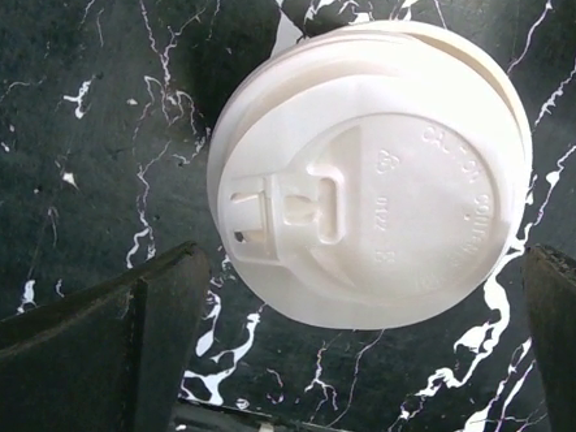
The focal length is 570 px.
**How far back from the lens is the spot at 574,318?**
around 10.3 cm

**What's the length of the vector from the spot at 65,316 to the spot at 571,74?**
around 23.1 cm

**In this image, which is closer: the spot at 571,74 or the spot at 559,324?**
the spot at 559,324

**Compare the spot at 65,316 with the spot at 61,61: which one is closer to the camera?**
the spot at 65,316

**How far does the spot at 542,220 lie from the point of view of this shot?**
around 27.0 cm

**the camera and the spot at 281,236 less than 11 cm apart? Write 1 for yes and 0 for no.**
0

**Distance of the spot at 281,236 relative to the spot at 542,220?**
around 17.6 cm

